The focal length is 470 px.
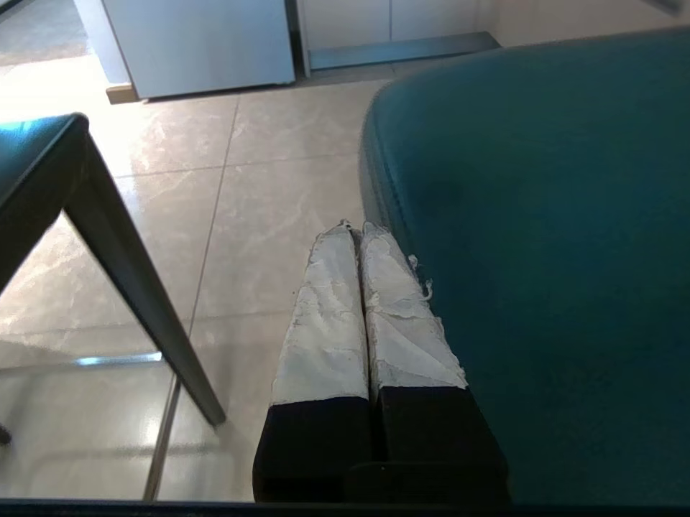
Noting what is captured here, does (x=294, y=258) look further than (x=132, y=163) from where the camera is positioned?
No

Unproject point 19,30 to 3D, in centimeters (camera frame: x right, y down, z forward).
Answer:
(-177.3, -124.4, 240.8)

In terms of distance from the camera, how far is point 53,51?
7.006ft

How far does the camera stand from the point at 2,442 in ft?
2.42

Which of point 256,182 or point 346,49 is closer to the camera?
point 256,182

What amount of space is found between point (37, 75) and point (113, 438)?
189.5 cm

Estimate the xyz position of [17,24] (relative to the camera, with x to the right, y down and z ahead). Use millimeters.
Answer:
(-1847, -1323, 2498)

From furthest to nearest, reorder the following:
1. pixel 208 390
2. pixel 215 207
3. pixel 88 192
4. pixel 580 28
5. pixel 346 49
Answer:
pixel 346 49 → pixel 215 207 → pixel 580 28 → pixel 208 390 → pixel 88 192

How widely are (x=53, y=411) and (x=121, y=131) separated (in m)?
1.07

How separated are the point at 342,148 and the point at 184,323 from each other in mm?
742

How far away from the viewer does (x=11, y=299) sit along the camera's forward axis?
0.99m

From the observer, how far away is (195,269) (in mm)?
1047

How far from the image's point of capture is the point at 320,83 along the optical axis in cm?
174.7

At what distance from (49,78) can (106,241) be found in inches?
77.30

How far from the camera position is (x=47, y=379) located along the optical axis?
32.75 inches

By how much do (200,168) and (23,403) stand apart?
2.576 feet

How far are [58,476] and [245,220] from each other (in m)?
0.68

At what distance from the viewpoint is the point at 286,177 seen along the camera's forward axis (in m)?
1.31

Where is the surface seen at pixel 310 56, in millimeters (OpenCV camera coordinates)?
(-137, -784, 1807)

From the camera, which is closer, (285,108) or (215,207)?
(215,207)

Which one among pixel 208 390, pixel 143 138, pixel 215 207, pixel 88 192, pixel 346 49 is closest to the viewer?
pixel 88 192

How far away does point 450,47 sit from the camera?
181.8cm

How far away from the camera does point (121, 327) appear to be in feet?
3.05
